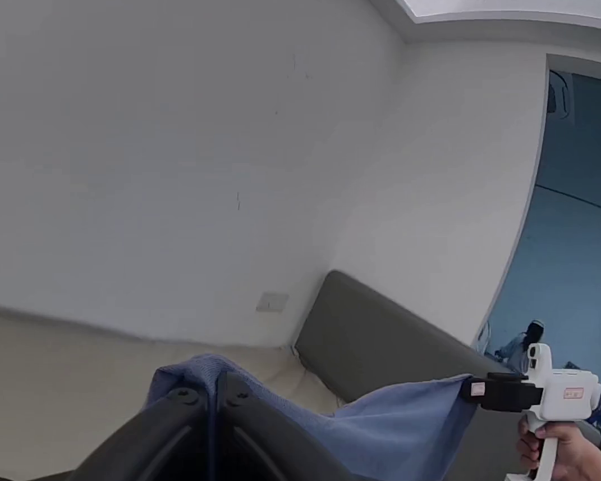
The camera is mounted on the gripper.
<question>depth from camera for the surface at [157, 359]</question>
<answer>That's 105.6cm.</answer>
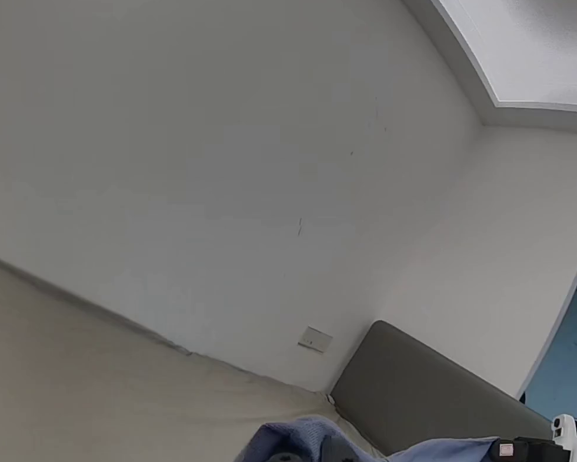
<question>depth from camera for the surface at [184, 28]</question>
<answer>That's 101.7cm.</answer>
